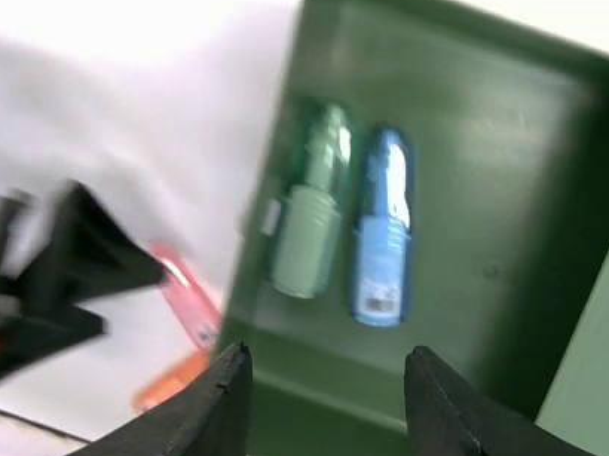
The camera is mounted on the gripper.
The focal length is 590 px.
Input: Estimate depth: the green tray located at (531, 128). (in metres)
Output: 0.243
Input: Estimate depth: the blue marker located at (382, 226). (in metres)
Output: 0.249
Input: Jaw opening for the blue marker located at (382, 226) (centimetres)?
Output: 2.4
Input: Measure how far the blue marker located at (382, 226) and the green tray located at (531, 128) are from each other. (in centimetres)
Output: 7.4
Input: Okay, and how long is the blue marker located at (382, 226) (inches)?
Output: 3.4
